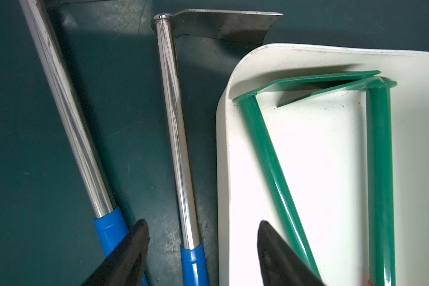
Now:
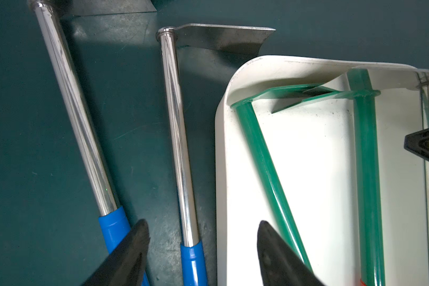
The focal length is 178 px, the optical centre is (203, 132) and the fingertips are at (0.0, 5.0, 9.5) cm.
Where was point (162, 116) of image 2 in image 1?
[160, 111]
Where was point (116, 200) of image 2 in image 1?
[112, 201]
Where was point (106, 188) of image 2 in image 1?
[101, 188]
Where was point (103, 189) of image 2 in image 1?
[98, 190]
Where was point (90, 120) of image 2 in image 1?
[82, 117]
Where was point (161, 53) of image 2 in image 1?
[157, 43]
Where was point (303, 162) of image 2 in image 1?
[310, 159]
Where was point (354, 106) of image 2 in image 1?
[366, 99]
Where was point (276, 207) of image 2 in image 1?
[281, 207]
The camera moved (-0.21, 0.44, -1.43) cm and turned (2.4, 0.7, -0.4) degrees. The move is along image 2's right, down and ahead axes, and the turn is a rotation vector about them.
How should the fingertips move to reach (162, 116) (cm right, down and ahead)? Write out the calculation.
Same point in image 1: (160, 111)
Lens distortion: small
Without the rotation = (160, 111) rotated by (-2.4, -0.7, 0.4) degrees = (158, 118)
Disparity in x = 158 - 162 = -4 px, too small to triangulate
Estimated depth ~ 22.9 cm
Right of the camera = (x - centre x) * depth / focal length = (162 - 203) * 22.9 / 178 = -5.3 cm
Down from the camera = (y - centre y) * depth / focal length = (116 - 132) * 22.9 / 178 = -2.1 cm
Offset = (right, down, depth) - fingertips = (-5.3, -2.1, 22.9) - (0.0, 5.0, 9.5) = (-5.3, -7.1, 13.4) cm
Between the fingers? no
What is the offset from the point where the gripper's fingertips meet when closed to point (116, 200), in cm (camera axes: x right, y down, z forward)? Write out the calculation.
Same point in image 1: (112, 201)
Lens distortion: small
Without the rotation = (112, 201) rotated by (-2.4, -0.7, 0.4) degrees = (107, 210)
Disparity in y = 210 - 200 = 10 px
Pixels from centre = 210 - 132 = 78 px
Depth = (focal length * move down - pixels from centre * move ahead) / disparity = (178 * 0.44 - 78 * (-1.43)) / 10 = (78.32 - (-111.54)) / 10 = 189.86 / 10 = 19.0 cm
Right of the camera ~ -9.3 cm
Down from the camera ~ 6.8 cm
Offset = (right, down, depth) - fingertips = (-9.3, 6.8, 19.0) - (0.0, 5.0, 9.5) = (-9.3, 1.8, 9.5) cm
Between the fingers? no
